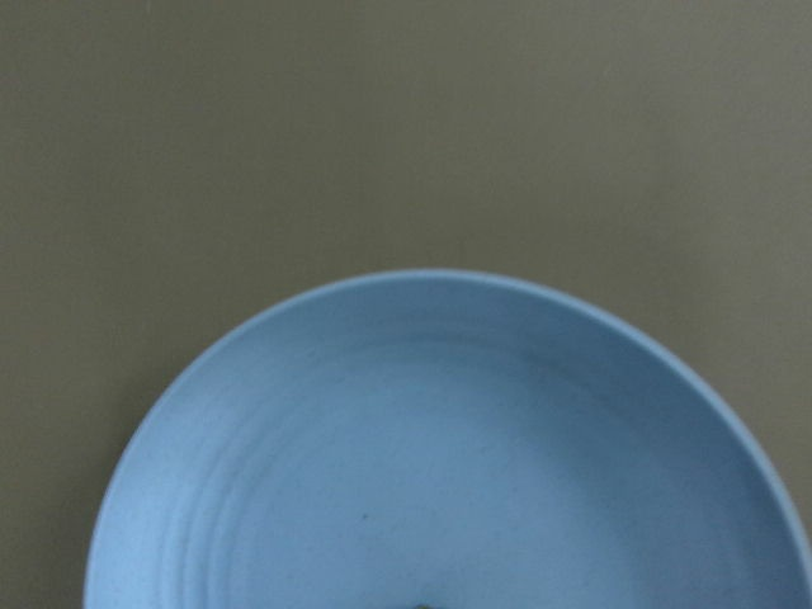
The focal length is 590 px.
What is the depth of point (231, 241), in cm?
21.6
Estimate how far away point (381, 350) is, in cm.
19.6
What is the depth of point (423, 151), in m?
0.206
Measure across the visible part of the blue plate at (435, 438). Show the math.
Real size ≈ 18.6 cm
Edges: (132, 439), (751, 439)
Size in the image = 751 − 132 = 619 px
